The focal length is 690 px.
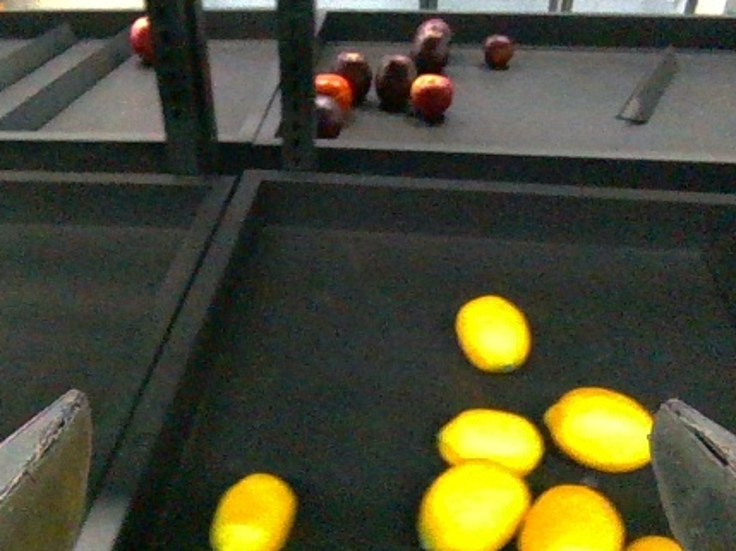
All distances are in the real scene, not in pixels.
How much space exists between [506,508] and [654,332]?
1.113 feet

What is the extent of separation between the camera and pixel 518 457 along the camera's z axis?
578 mm

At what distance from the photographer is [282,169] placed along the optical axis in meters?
0.953

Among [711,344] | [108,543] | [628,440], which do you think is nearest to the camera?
[108,543]

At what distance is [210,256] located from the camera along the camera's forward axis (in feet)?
2.447

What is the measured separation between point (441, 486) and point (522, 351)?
210mm

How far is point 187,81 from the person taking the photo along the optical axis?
2.754ft

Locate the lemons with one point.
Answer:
[256,520]

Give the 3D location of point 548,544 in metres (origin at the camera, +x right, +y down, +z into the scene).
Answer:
(0.127, 0.191, 0.496)

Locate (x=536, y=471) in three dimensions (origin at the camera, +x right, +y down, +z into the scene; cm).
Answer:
(14.3, 16.8, 59.9)

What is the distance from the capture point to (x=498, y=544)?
1.719 feet

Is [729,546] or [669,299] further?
[669,299]

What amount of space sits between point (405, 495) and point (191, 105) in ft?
1.814

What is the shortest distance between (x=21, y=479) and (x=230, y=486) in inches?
20.86

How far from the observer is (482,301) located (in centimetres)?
73.9

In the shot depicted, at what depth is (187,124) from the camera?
0.872 metres

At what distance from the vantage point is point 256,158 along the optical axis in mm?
958

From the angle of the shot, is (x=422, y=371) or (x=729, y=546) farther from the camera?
(x=422, y=371)
